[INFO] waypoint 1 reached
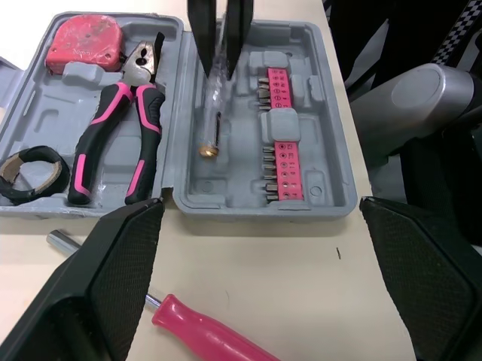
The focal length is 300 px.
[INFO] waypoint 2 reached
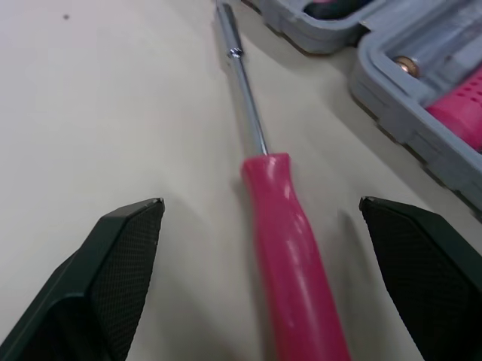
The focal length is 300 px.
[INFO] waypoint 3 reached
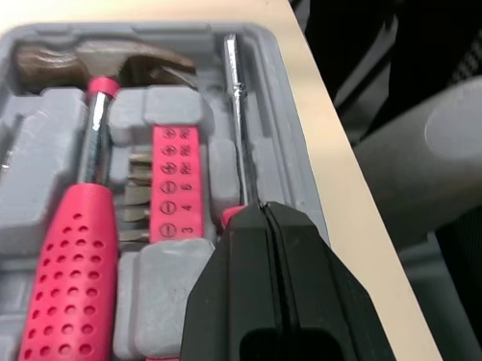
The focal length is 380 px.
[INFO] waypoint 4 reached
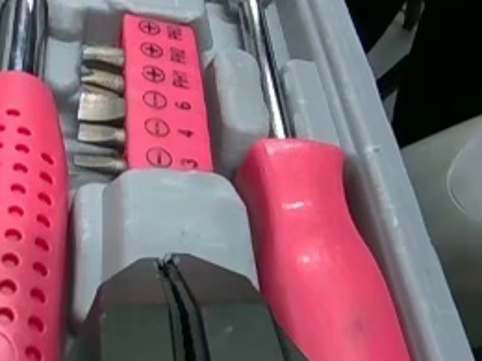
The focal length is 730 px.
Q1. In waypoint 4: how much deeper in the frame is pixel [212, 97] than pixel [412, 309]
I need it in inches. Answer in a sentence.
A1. The depth gap between pixel [412, 309] and the farther pixel [212, 97] is 0.9 inches.

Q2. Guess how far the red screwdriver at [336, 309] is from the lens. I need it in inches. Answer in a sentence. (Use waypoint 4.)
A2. The camera is separated from the red screwdriver at [336, 309] by 4.2 inches.

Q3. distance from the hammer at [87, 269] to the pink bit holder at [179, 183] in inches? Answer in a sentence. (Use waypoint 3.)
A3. The vector from the hammer at [87, 269] to the pink bit holder at [179, 183] has a length of 1.4 inches.

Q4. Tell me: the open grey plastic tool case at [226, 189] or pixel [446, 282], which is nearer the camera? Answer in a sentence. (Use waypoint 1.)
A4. Depth-wise, of the open grey plastic tool case at [226, 189] and pixel [446, 282], the nearer is pixel [446, 282].

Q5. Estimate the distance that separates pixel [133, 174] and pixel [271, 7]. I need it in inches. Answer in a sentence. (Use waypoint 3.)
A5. The direct distance between pixel [133, 174] and pixel [271, 7] works out to 5.2 inches.

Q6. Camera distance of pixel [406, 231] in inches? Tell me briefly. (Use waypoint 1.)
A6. The camera sees pixel [406, 231] at a depth of 3.0 inches.

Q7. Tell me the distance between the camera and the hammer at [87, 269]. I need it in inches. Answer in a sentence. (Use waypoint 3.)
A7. The distance between the lens and the hammer at [87, 269] is 3.8 inches.

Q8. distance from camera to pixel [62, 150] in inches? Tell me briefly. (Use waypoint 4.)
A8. The camera sees pixel [62, 150] at a depth of 4.8 inches.

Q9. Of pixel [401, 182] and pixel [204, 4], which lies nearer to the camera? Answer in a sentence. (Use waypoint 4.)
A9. From the camera's viewpoint, the closer of pixel [401, 182] and pixel [204, 4] is pixel [401, 182].

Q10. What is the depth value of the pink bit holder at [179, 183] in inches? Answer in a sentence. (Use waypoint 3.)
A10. The pink bit holder at [179, 183] appears at a camera distance of 4.5 inches.

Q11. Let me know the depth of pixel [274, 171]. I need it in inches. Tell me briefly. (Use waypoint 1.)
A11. The distance between the lens and pixel [274, 171] is 8.0 inches.

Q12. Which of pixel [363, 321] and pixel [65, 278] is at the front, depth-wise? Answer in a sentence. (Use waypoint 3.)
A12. Pixel [363, 321] and pixel [65, 278] differ in depth, and the closer of them is pixel [363, 321].

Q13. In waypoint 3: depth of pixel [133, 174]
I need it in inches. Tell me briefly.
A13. The distance from the camera to pixel [133, 174] is 4.8 inches.

